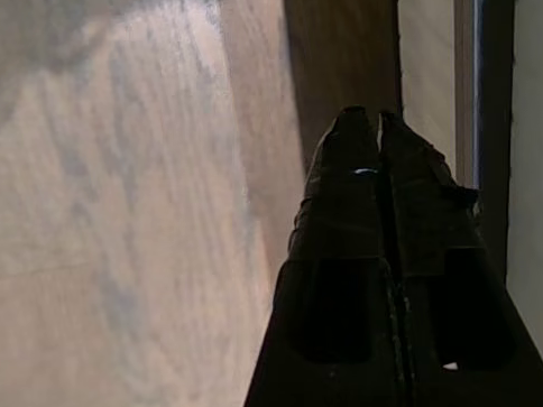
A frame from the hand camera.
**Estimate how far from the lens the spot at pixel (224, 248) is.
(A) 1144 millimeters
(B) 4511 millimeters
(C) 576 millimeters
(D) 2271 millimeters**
(C) 576 millimeters

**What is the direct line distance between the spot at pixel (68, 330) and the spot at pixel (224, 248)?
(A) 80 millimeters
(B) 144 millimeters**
(B) 144 millimeters

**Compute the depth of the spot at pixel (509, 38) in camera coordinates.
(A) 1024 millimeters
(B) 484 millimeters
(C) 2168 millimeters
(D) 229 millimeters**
(D) 229 millimeters

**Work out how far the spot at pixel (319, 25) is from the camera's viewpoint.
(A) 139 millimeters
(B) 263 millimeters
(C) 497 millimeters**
(C) 497 millimeters

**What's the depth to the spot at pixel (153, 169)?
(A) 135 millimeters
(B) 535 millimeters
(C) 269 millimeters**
(B) 535 millimeters

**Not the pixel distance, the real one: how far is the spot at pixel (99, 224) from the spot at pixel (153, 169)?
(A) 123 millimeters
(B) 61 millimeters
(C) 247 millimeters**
(B) 61 millimeters

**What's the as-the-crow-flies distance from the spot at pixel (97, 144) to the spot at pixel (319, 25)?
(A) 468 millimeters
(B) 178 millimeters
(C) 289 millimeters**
(B) 178 millimeters

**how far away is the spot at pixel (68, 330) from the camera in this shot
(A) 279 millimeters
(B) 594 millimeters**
(B) 594 millimeters

